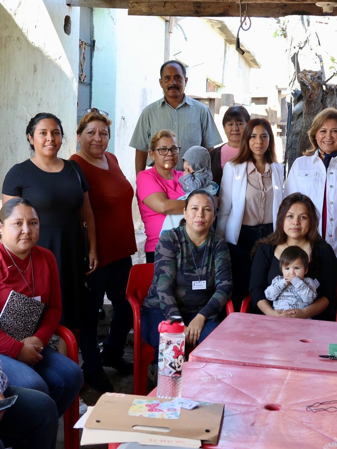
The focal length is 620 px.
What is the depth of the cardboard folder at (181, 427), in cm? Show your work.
Endpoints: (91, 411), (221, 426)
Actual span ≈ 36.4 cm
Span in the image = √((221 - 91)² + (426 - 411)²) = 131 px
Depth = focal length · actual span / span in the image = 620 · 36.4 / 131 = 172.3 cm
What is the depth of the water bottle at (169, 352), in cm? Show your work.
Endpoints: (172, 316), (170, 398)
Actual span ≈ 37.6 cm
Span in the image = √((172 - 170)² + (398 - 316)²) = 82 px
Depth = focal length · actual span / span in the image = 620 · 37.6 / 82 = 284.3 cm
